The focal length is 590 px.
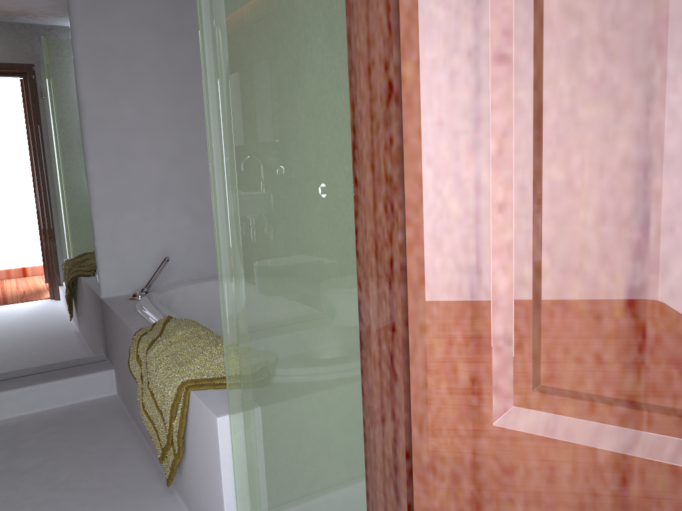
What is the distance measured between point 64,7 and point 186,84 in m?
0.64

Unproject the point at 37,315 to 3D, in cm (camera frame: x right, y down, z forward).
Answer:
(-146, 29, 284)

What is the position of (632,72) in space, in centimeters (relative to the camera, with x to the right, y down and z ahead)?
(22, -14, 44)

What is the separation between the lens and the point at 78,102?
2.83 metres

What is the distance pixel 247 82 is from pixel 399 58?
708mm

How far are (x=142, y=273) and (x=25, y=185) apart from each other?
0.69 meters

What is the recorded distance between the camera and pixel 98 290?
297cm

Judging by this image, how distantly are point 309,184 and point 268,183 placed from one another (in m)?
0.18

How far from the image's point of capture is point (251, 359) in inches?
55.0

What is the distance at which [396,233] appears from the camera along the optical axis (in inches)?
24.0

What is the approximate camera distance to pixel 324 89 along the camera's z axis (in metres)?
0.96

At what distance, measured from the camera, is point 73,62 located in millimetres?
2799

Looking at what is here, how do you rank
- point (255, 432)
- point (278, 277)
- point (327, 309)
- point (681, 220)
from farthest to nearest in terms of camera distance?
point (255, 432), point (278, 277), point (327, 309), point (681, 220)

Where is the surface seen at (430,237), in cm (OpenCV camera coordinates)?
(8, -2, 55)

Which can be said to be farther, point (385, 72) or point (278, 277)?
point (278, 277)

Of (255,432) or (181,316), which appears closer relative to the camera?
(255,432)

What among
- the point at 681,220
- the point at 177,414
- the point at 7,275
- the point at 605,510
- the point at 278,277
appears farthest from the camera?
the point at 7,275

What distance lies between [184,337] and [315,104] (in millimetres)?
1271

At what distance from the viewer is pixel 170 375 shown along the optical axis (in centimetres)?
178

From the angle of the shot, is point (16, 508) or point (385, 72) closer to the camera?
point (385, 72)

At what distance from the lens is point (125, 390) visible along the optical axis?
2.68 m

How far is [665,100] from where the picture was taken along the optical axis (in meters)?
0.43

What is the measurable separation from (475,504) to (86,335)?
9.13 ft
